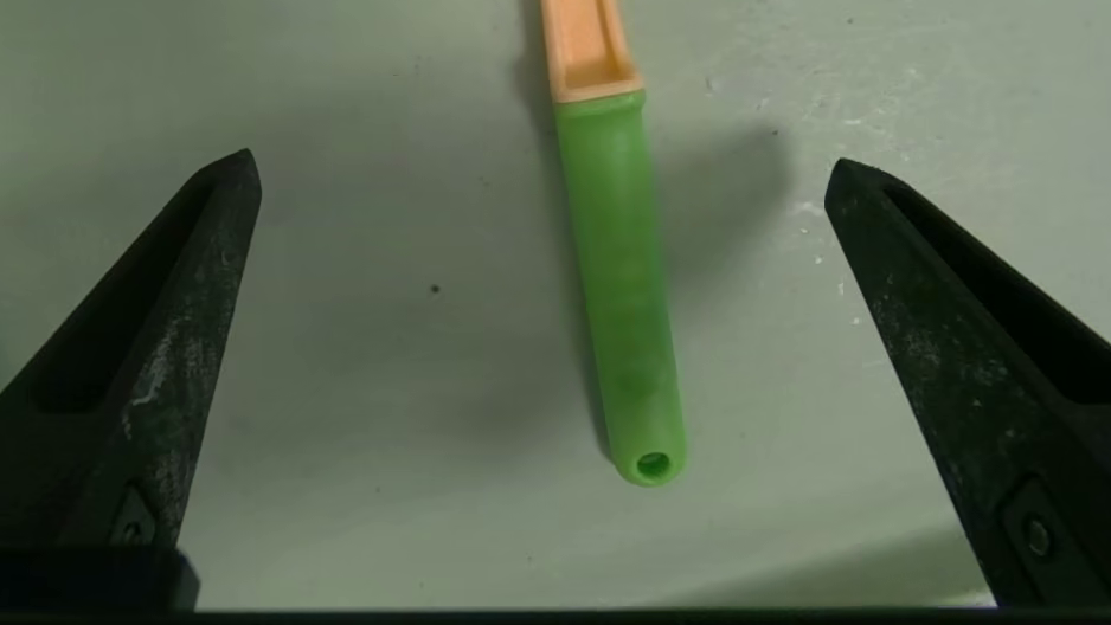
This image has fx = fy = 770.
Does a 0.028 m opening suffice to grasp the green handle @ [607, 161] across its width? True or false? true
Depth of the green handle @ [607, 161] from the viewer? 0.128 m
